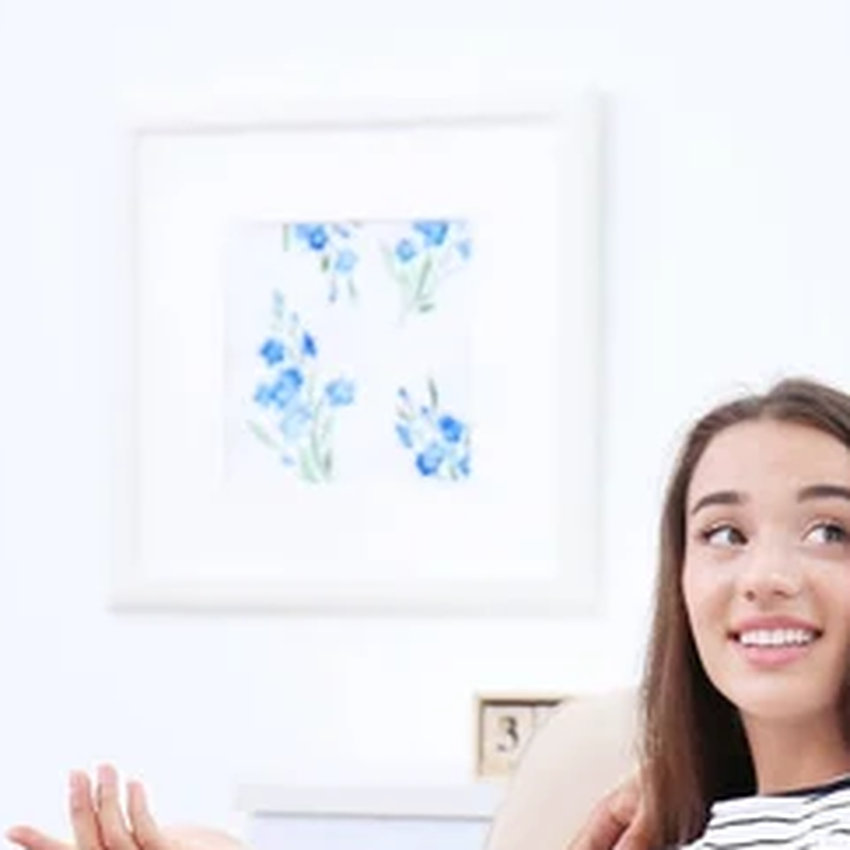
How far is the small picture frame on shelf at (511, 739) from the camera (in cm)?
347.7
